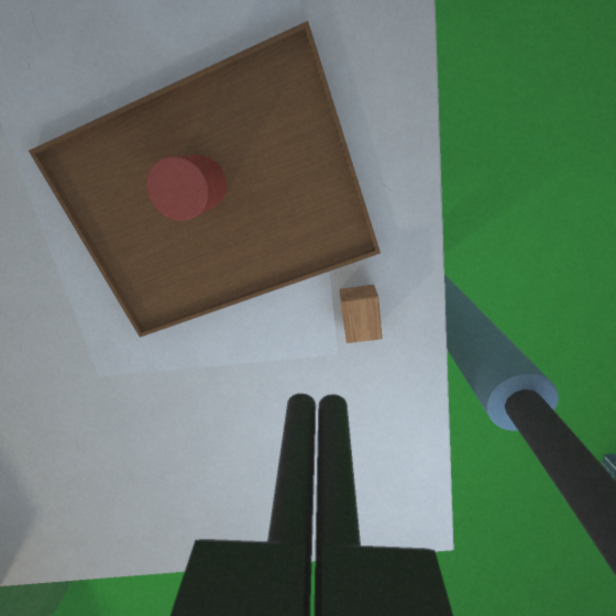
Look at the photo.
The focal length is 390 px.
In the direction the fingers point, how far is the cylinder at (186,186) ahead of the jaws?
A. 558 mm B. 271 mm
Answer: B. 271 mm
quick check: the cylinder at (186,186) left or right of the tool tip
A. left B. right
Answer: A. left
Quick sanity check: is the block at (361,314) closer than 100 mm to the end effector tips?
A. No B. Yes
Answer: A. No
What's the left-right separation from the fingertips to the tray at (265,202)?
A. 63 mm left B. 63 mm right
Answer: A. 63 mm left
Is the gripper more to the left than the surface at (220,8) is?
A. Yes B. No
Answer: B. No
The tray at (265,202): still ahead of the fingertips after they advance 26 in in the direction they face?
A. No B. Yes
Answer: A. No
